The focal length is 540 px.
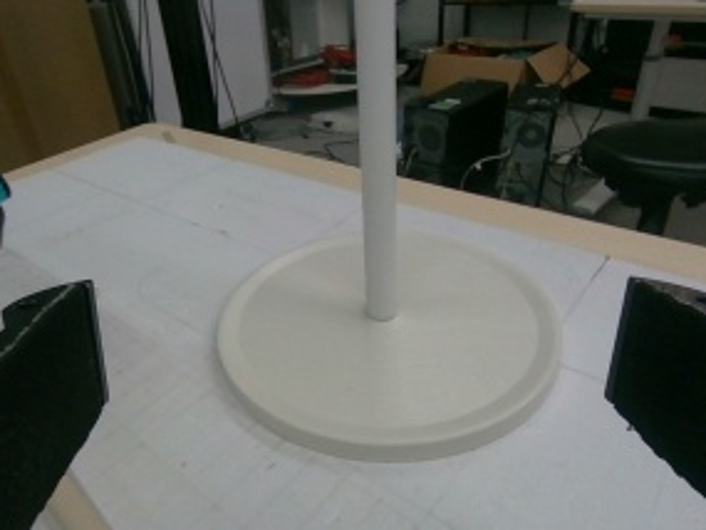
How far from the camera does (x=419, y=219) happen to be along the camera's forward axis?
1.545 feet

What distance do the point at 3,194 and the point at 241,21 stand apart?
264.9 cm

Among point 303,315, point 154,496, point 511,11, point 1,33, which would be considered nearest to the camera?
point 154,496

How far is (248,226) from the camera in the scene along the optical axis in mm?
475

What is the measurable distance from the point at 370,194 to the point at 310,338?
0.303 feet

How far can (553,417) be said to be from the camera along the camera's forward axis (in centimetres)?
28.1

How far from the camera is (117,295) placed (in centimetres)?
38.8

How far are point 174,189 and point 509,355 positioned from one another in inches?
15.55

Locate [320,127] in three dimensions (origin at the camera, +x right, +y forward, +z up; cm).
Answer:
(-18.1, 294.3, 74.7)

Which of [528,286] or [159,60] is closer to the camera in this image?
[528,286]

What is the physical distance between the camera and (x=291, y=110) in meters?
3.202

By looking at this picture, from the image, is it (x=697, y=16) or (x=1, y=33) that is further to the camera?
(x=1, y=33)

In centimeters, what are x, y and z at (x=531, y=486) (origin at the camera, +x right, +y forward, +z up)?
(7.9, 24.7, -9.9)

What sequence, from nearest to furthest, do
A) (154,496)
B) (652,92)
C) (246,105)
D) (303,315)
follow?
1. (154,496)
2. (303,315)
3. (652,92)
4. (246,105)

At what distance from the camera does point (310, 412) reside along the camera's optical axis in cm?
27.1

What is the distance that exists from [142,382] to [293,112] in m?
3.061

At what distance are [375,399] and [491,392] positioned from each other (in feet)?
0.193

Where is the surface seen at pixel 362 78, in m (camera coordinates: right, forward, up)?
(0.004, 0.270, 0.092)

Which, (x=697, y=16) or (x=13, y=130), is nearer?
(x=697, y=16)

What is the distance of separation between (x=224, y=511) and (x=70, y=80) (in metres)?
2.117

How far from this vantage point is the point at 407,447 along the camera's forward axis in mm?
254

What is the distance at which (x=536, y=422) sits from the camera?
278 millimetres

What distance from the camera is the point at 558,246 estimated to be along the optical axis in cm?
42.3
